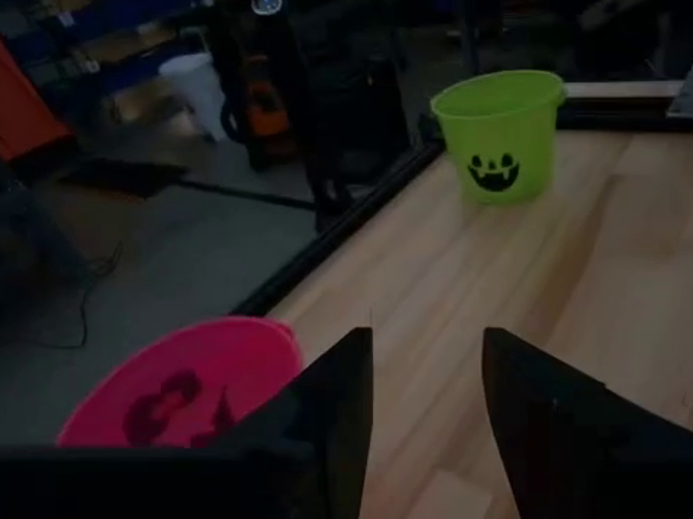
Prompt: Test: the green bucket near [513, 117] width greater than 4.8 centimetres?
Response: yes

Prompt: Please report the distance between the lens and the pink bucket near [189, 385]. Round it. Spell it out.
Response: thirty-four centimetres

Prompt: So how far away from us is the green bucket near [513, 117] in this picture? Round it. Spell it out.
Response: fifty centimetres

